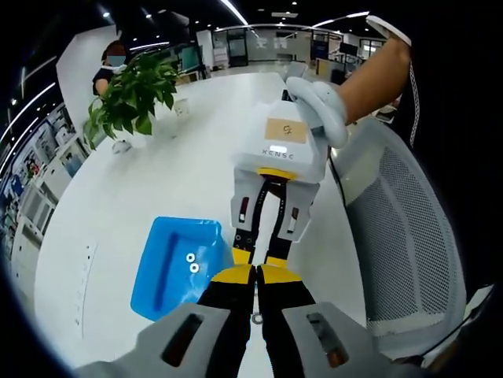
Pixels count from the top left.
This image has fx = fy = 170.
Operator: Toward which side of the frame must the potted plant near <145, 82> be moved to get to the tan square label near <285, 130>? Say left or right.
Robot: Right
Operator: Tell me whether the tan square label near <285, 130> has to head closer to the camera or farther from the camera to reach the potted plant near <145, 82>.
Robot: Farther
